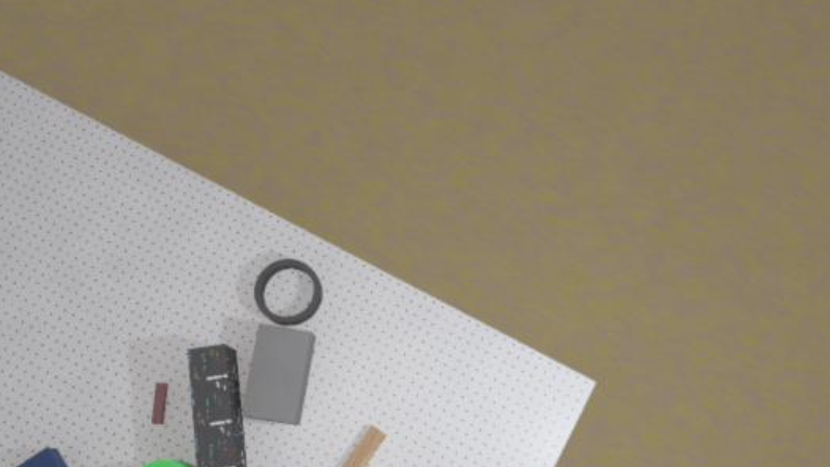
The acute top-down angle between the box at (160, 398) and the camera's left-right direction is 87 degrees.
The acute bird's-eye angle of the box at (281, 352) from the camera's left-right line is 81 degrees.
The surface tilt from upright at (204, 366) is 90 degrees.
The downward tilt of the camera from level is 73 degrees.
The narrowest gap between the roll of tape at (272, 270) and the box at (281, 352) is 9 millimeters.
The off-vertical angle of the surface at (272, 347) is 90 degrees.
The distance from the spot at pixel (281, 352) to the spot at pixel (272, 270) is 127 millimeters.
